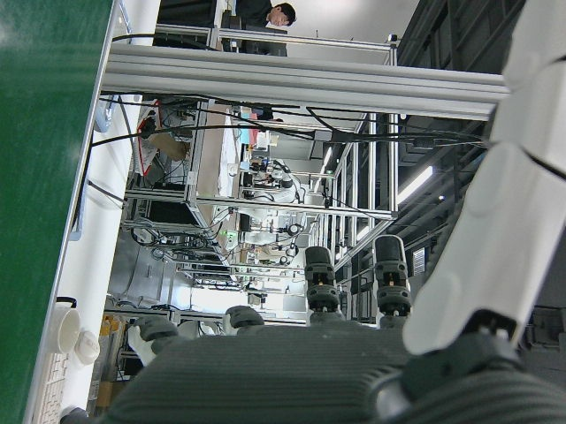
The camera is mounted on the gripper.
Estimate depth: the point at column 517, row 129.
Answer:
0.093 metres
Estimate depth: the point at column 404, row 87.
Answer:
0.568 metres
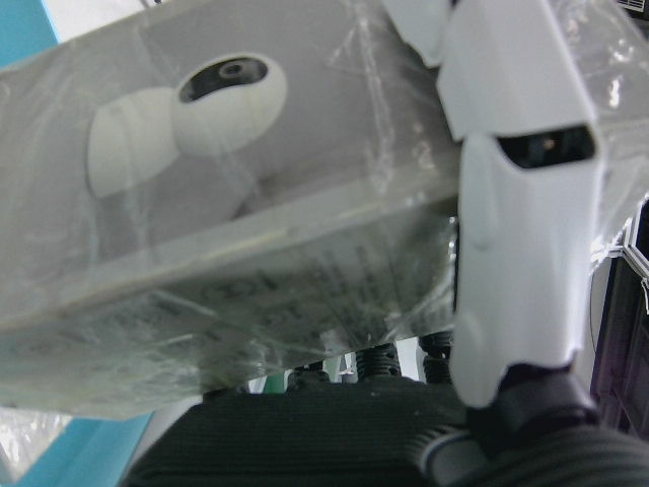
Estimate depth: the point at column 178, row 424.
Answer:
0.118 metres
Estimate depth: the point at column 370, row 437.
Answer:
0.106 metres
